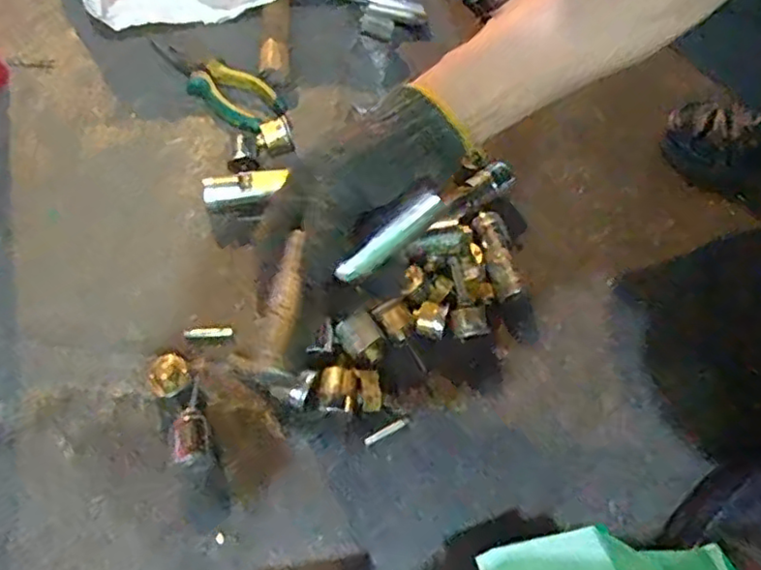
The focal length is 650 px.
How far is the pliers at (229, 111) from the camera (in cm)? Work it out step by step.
Edges: (211, 60), (276, 154)
Physical size across the line of sight ≈ 10.5 cm
Size in the image = √((276 - 211)² + (154 - 60)²) = 114 px
Depth = focal length × physical size / size in the image = 650 × 10.5 / 114 = 59.9 cm
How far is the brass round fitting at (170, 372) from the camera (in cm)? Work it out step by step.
Edges: (170, 351), (170, 397)
Physical size across the line of sight ≈ 3.2 cm
Size in the image = 397 - 351 = 46 px
Depth = focal length × physical size / size in the image = 650 × 3.2 / 46 = 45.2 cm
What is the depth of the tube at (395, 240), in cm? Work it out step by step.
Edges: (346, 283), (438, 195)
Physical size across the line of sight ≈ 7.7 cm
Size in the image = √((438 - 346)² + (283 - 195)²) = 127 px
Depth = focal length × physical size / size in the image = 650 × 7.7 / 127 = 39.4 cm
